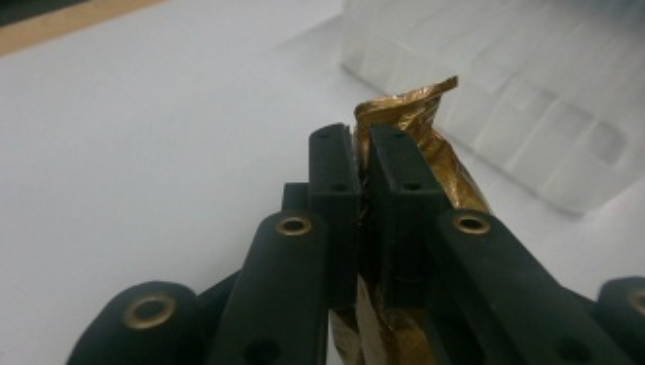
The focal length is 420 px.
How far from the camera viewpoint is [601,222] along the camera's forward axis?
0.270 meters

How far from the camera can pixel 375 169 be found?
3.79 inches

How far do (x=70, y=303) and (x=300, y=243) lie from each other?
0.567 feet

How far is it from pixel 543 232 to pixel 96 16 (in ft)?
1.308

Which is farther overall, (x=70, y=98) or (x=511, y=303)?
(x=70, y=98)

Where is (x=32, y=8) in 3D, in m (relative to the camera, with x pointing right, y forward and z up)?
(-1.017, 1.472, 0.610)

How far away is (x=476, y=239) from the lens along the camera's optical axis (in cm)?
7.0

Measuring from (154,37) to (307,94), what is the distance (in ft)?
0.443

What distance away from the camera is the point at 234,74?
31.8cm

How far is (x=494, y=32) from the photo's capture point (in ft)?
1.172

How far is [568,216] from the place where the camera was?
10.62 inches

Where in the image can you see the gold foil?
[408,109]

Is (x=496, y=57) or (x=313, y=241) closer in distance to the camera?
(x=313, y=241)

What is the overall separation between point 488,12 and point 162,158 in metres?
0.292

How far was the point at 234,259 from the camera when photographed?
21.9cm

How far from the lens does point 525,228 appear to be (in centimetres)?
25.8

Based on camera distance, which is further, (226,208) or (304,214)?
(226,208)

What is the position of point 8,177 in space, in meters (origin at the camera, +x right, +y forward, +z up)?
(-0.173, 0.234, 0.003)
